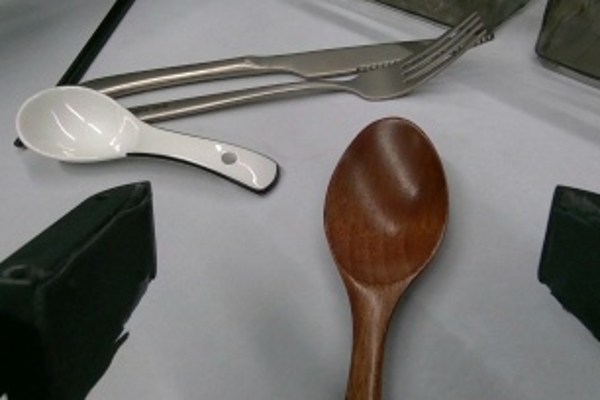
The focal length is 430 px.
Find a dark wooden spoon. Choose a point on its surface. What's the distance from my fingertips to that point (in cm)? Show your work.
Where the fingertips would meet: pixel (337, 191), depth: about 11.2 cm
Dark wooden spoon: pixel (383, 216), depth: about 14.3 cm
Ahead = object depth - fingertip depth = 14.3 - 11.2 = 3.1 cm
Right of the fingertips: about 1.8 cm
Down from the fingertips: about 1.0 cm
Straight-line distance = sqrt(ahead^2 + right^2 + down^2) = sqrt(3.1^2 + 1.8^2 + 1.0^2) = 3.7 cm
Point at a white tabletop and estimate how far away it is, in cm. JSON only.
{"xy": [497, 167], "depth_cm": 16.0}
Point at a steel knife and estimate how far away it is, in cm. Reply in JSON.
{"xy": [242, 69], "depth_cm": 22.7}
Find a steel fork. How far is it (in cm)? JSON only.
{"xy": [359, 83], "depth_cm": 20.3}
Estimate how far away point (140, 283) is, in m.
0.077
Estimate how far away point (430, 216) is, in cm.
14.0
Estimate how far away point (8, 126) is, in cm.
24.1
